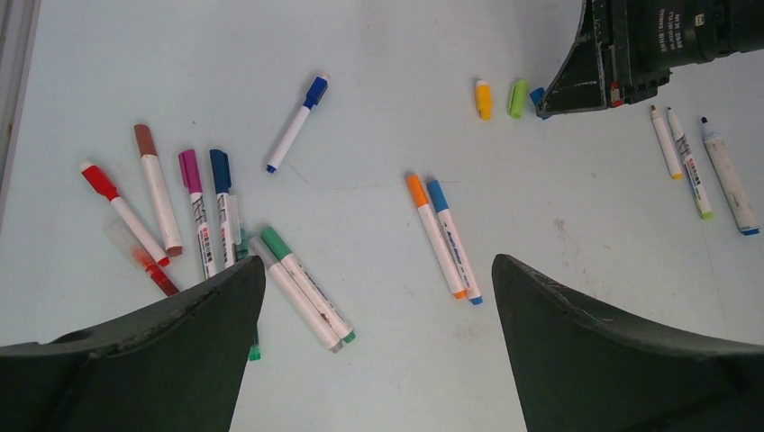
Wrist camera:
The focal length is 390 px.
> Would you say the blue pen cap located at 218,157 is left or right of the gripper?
left
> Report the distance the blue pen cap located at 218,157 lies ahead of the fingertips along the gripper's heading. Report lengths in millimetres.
approx. 176 mm
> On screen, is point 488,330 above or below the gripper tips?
below
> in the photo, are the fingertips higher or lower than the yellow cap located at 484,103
lower
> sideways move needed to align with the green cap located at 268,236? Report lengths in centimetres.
left by 9.8 cm
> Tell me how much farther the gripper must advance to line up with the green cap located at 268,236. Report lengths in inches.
approx. 4.8 in
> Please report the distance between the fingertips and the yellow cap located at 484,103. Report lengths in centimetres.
approx. 29.8 cm
